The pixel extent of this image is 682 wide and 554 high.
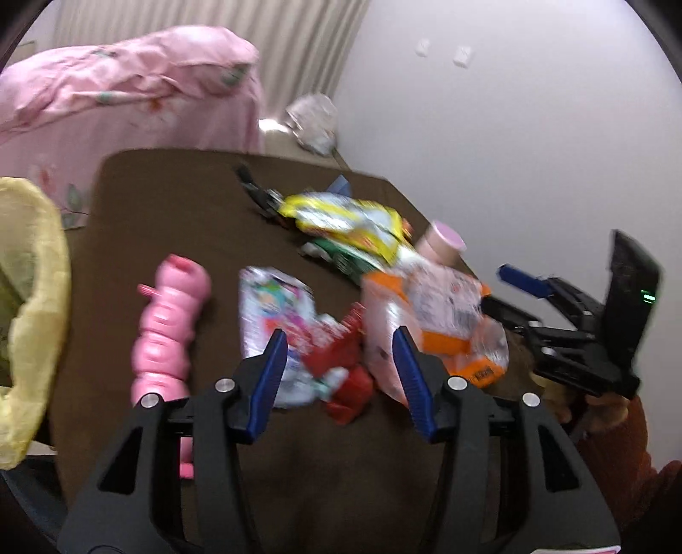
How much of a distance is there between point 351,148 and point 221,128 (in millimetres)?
1374

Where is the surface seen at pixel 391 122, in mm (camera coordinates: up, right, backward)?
(785, 281, -1194)

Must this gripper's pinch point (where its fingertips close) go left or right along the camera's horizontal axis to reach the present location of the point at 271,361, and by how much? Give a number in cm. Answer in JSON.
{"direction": "left", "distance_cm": 2.5}

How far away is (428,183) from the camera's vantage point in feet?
3.309

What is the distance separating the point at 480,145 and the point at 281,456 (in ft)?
3.233

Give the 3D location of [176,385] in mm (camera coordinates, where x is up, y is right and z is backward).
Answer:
(-61, -87, -112)

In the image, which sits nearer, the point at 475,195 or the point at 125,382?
the point at 125,382

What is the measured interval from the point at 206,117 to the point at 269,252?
309mm

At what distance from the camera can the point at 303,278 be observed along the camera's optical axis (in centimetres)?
24.1

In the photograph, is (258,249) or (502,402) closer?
(502,402)

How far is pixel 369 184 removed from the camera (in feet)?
1.629

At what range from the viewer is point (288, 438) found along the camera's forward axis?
0.135 metres

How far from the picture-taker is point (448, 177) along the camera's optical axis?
2.964 feet

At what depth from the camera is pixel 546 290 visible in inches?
7.61

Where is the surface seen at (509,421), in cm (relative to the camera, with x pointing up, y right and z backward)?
(-4.7, 5.4, -5.9)

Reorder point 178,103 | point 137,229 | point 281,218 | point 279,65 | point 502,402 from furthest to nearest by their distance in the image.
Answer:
point 279,65 → point 178,103 → point 281,218 → point 137,229 → point 502,402

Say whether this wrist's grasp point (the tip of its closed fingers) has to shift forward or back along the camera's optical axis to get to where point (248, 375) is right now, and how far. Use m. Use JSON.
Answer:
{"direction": "back", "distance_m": 0.047}

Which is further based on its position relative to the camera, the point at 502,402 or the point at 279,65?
the point at 279,65

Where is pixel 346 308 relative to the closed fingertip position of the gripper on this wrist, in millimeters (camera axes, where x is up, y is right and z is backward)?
(2, 8, -106)

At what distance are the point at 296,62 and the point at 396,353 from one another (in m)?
2.283

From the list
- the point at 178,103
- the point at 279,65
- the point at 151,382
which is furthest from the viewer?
the point at 279,65

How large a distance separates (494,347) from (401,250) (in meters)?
0.130

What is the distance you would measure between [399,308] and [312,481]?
0.128m

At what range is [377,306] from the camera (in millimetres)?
177

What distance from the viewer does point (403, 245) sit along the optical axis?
0.253 metres

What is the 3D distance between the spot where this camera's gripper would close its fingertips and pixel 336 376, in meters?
0.043

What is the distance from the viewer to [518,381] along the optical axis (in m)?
0.252
